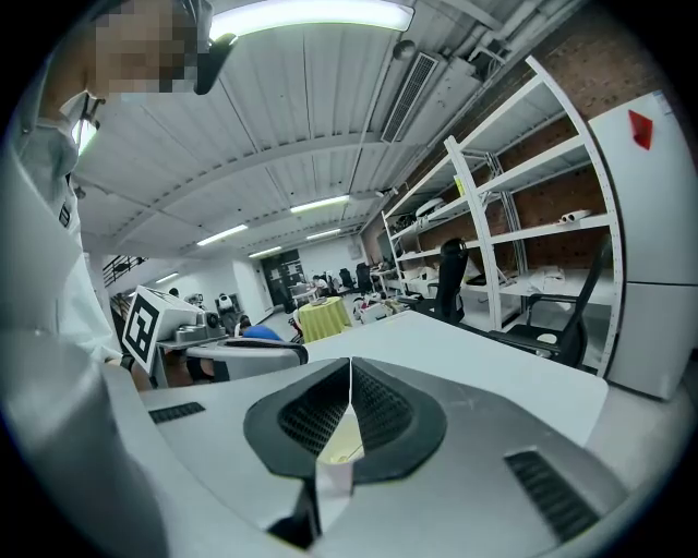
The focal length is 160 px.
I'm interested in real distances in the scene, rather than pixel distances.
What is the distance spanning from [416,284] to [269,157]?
12.344ft

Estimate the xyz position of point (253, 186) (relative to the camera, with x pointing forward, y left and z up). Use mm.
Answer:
(2453, 1715, 1613)

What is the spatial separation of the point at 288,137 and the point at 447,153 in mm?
2199

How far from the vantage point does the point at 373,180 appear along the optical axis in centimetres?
350.2

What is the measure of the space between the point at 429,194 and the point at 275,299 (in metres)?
5.021

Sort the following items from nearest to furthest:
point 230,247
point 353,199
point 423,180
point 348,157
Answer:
point 423,180, point 348,157, point 353,199, point 230,247

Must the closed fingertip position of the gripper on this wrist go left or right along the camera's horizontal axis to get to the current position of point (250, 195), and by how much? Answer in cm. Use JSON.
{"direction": "left", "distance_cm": 190.4}

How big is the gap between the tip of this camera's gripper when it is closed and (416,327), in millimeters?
617

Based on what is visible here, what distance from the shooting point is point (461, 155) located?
1.080m

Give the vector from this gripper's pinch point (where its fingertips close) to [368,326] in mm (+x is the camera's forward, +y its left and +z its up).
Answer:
(702, -97, -194)

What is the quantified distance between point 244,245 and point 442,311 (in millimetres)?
5658

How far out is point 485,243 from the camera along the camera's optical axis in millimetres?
1149

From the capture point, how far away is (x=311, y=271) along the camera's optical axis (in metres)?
5.041

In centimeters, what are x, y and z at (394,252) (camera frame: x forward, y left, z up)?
(313.3, -86.1, 49.7)

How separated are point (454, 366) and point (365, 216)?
17.349ft

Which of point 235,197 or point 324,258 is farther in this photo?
point 324,258

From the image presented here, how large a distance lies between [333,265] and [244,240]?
2.923m

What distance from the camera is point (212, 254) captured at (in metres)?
4.343

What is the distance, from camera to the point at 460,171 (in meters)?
1.145

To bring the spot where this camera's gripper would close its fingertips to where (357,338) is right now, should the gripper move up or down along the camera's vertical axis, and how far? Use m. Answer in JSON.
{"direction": "down", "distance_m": 0.220}

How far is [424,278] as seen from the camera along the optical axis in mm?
2441

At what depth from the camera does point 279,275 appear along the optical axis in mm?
4996

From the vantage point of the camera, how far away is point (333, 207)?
4.315 m

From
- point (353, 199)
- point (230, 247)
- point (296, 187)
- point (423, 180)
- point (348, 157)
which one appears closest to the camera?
point (423, 180)

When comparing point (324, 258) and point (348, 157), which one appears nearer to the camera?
point (348, 157)

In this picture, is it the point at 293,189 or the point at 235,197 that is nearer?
the point at 235,197

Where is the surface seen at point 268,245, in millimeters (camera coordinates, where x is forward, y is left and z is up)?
(4929, 2624, 1029)
